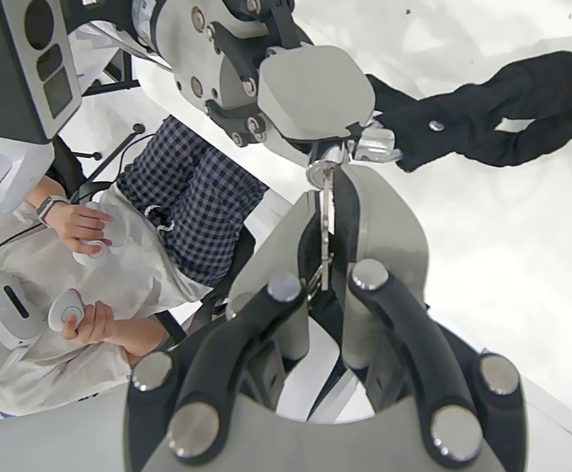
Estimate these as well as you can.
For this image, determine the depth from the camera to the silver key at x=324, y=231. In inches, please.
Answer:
4.3
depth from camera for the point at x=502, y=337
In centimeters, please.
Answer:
38.5
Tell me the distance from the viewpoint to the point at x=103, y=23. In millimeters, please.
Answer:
208
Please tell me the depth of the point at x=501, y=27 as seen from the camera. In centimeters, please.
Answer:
24.2
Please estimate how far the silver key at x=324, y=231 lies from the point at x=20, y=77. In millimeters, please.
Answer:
120
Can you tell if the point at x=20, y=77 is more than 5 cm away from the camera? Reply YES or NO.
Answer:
YES
